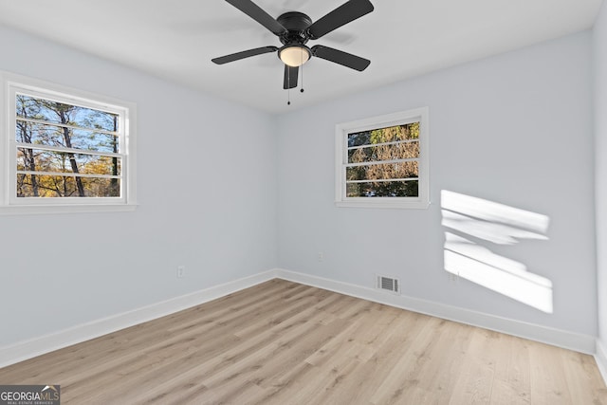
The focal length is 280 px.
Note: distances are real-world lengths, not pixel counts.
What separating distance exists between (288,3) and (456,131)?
6.81ft

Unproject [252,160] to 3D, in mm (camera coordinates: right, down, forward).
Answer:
(-765, -629, 4246)

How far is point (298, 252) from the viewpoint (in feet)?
14.3

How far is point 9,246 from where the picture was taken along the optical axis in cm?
224

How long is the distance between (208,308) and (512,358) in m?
2.99

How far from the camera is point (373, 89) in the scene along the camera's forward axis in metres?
3.55

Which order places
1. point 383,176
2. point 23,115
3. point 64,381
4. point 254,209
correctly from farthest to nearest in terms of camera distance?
1. point 254,209
2. point 383,176
3. point 23,115
4. point 64,381

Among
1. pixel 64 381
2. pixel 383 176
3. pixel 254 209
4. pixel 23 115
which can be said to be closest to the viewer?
pixel 64 381

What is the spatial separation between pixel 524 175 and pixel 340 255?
7.33 feet

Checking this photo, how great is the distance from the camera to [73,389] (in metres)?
1.90

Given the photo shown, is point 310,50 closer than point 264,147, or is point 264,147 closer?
point 310,50

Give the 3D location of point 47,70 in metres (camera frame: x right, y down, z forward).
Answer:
(-2.19, -1.13, 2.41)

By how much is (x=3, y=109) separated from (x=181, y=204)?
165cm

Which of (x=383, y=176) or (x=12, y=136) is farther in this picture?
(x=383, y=176)

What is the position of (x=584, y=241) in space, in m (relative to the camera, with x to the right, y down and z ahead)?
(2.34, 0.32, 2.34)

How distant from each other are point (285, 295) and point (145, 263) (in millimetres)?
1721

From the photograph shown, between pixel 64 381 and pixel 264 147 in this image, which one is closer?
pixel 64 381

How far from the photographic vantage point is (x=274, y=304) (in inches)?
135

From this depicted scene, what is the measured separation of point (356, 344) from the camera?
249cm

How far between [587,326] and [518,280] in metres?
0.55

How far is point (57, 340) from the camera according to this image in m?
2.43

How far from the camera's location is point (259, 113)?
14.3 feet

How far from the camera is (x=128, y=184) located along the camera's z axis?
292 cm
